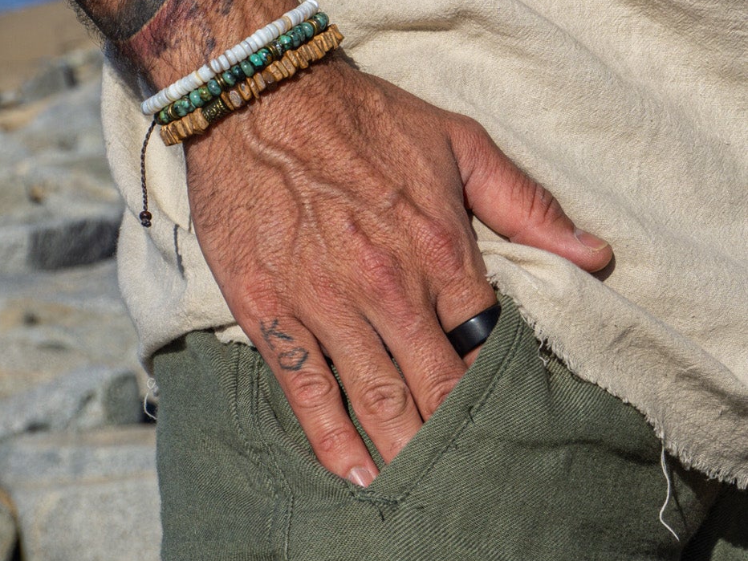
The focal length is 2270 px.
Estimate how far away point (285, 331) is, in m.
0.76
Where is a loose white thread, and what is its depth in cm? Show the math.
Location: (668, 495)
Opposite edges: (663, 448), (676, 543)
Size in pixels = √((676 − 663)² + (543 − 448)²) = 96 px
Actual size ≈ 3.3 cm
Depth = focal length × actual size / size in pixels = 2270 × 3.3 / 96 = 78.0 cm
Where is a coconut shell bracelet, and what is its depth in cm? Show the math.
Location: (237, 83)
Opposite edges: (139, 157), (328, 15)
Size in pixels = √((328 − 139)² + (157 − 15)²) = 236 px
Actual size ≈ 8.1 cm
Depth = focal length × actual size / size in pixels = 2270 × 8.1 / 236 = 77.9 cm
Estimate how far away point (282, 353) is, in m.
0.76
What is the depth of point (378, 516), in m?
0.73
